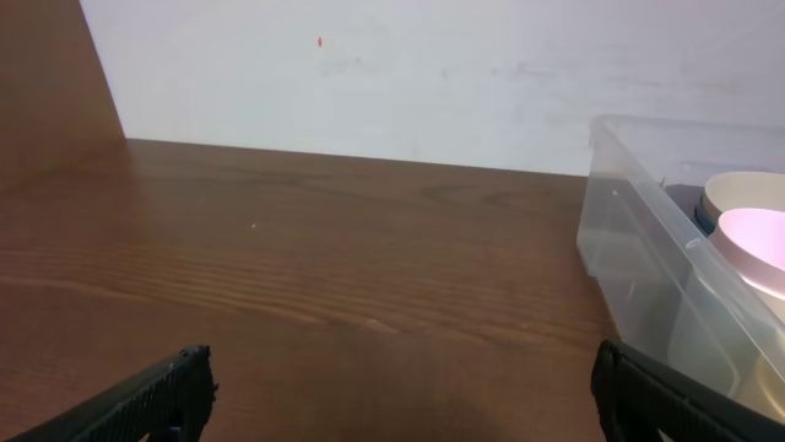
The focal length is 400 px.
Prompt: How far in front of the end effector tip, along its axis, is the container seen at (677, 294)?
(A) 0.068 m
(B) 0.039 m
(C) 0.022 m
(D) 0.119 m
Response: (D) 0.119 m

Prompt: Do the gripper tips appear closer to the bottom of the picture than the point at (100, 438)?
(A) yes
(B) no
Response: (B) no

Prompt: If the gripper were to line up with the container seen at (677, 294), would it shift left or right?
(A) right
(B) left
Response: (A) right

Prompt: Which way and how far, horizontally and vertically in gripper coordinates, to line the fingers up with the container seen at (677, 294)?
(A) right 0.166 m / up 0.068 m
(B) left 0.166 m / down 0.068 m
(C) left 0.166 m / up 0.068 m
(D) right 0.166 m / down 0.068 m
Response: (D) right 0.166 m / down 0.068 m

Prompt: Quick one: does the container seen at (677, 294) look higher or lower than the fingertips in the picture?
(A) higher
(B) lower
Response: (A) higher

